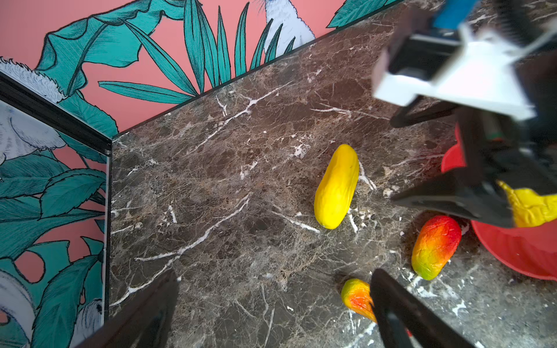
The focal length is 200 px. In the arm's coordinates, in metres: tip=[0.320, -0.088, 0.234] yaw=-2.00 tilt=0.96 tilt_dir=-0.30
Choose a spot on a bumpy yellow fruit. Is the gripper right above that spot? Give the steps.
Bumpy yellow fruit: at (337, 186)
Going straight down, the gripper lands at: (304, 278)
Gap right in the image: about 0.059 m
Gap up in the image: about 0.107 m
Image right, in the arm's axes = (cos(yaw), sin(yaw)) = (cos(-2.00), sin(-2.00)) = (-0.416, -0.909)
Image up, in the arm's axes = (-sin(yaw), cos(yaw)) = (0.909, -0.416)
Move = gap right * image right + gap up * image up = 0.059 * (-0.416, -0.909) + 0.107 * (0.909, -0.416) = (0.073, -0.098) m
Goal = tip + move = (0.320, -0.088) + (0.073, -0.098) = (0.393, -0.186) m
Length of the move = sqrt(0.073^2 + (-0.098)^2) = 0.122 m
Lined up (within 0.02 m)? 0.122 >= 0.02, so no
